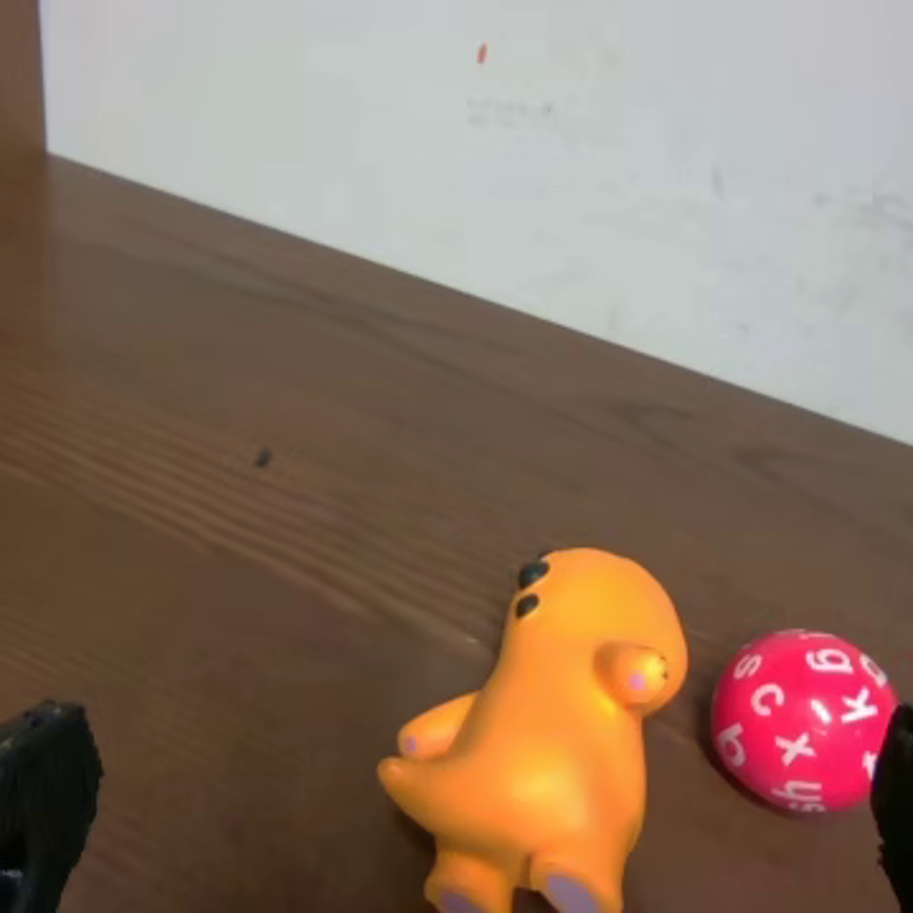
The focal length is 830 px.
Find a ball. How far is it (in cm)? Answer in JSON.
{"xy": [802, 711], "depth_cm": 28.1}
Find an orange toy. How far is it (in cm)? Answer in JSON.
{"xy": [521, 772], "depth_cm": 22.1}
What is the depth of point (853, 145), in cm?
50.7
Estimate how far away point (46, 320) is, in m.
0.472
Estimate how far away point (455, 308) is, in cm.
60.8
